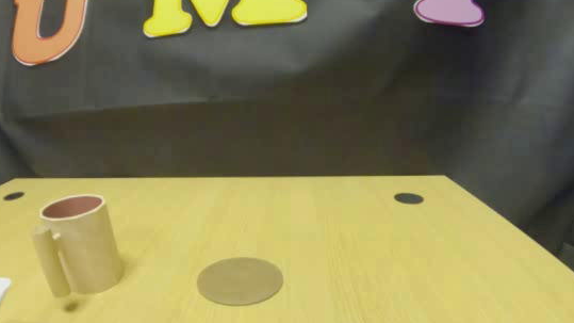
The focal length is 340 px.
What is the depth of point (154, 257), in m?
0.401
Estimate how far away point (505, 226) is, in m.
0.437
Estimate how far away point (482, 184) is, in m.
0.651
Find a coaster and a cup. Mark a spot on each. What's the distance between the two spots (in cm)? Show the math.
Coaster: at (238, 280), depth ≈ 34.9 cm
Cup: at (72, 232), depth ≈ 28.8 cm
Difference in the image plane ≈ 16.9 cm
Depth difference = 34.9 - 28.8 = 6.1 cm
Distance = √(difference in the image plane² + depth difference²) = √(16.9² + 6.1²) = 18.0 cm
